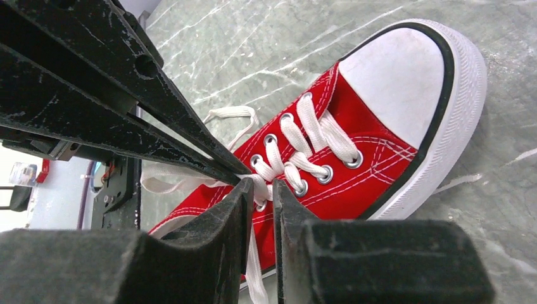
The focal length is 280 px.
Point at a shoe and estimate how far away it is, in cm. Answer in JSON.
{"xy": [362, 145], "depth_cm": 12.8}
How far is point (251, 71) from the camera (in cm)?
27.0
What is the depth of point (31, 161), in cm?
68.4
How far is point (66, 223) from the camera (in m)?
0.479
